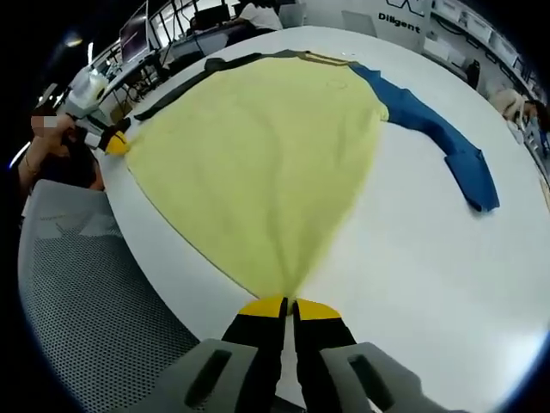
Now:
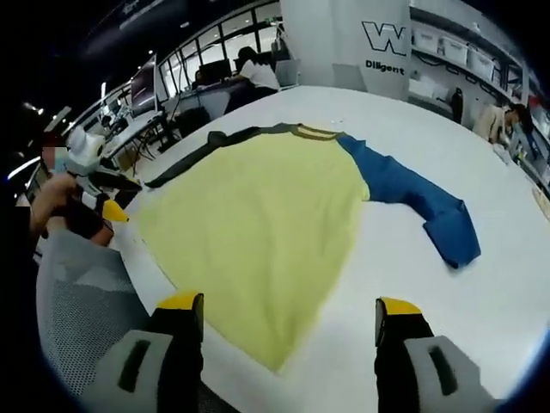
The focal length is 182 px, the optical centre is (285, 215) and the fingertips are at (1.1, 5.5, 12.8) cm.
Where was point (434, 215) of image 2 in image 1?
[455, 150]
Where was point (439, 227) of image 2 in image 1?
[461, 165]
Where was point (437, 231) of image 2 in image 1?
[459, 168]
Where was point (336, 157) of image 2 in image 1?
[349, 80]
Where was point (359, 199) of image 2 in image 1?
[378, 117]
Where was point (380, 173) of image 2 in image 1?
[397, 100]
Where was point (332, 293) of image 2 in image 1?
[351, 213]
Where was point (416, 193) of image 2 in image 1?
[436, 123]
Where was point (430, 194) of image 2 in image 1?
[450, 131]
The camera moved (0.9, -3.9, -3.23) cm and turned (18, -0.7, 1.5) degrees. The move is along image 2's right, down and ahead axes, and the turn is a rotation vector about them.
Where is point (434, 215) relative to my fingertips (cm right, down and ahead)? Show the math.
Same point in image 1: (455, 150)
Lens distortion: too large to triangulate
Depth by eye ≈ 19.8 cm
Right of the camera ≈ 21.7 cm
Down from the camera ≈ -0.1 cm
From the fingertips = (right, down, depth) − fingertips = (21.7, -0.1, 19.8) − (1.1, 5.5, 12.8) = (20.6, -5.6, 7.0) cm
Would the fingertips close on that exact spot? no
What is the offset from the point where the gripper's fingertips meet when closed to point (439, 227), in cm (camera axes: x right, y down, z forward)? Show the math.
Same point in image 1: (461, 165)
Lens distortion: too large to triangulate
Depth by eye ≈ 18.7 cm
Right of the camera ≈ 21.8 cm
Down from the camera ≈ 1.6 cm
From the fingertips = (right, down, depth) − fingertips = (21.8, 1.6, 18.7) − (1.1, 5.5, 12.8) = (20.7, -3.9, 5.9) cm
Would the fingertips close on that exact spot? no
